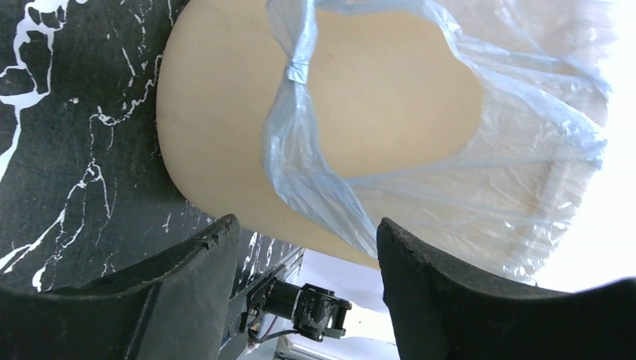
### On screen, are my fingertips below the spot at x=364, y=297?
No.

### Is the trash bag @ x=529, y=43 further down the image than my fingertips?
No.

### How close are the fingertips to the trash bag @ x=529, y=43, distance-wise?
Estimated at 137 mm.

